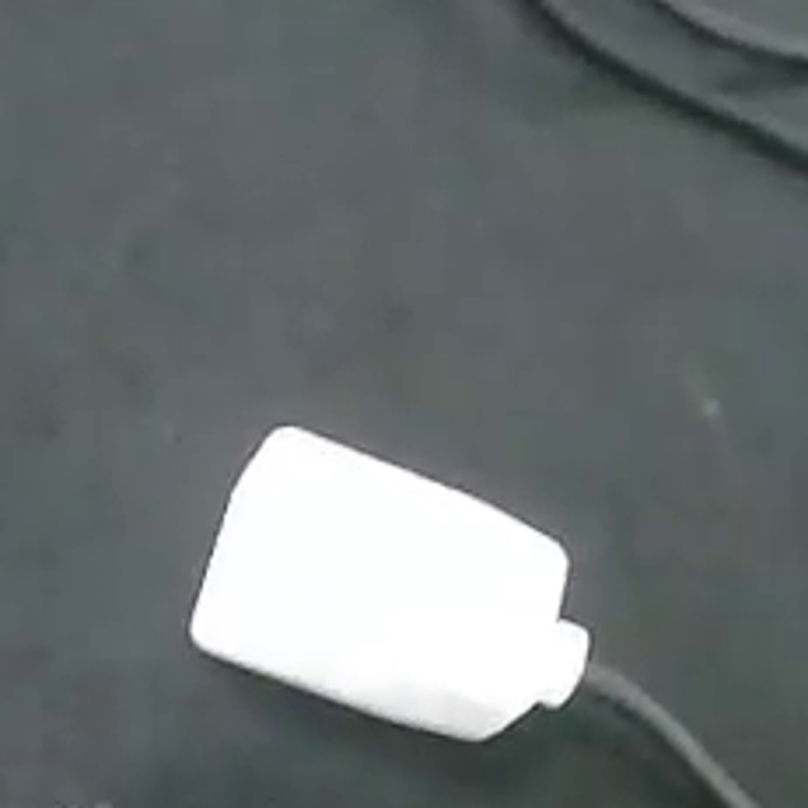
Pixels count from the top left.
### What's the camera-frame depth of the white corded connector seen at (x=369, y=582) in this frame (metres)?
0.222 metres

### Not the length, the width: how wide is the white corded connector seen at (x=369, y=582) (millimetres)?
33 millimetres

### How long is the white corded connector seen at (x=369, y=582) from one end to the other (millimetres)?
57 millimetres

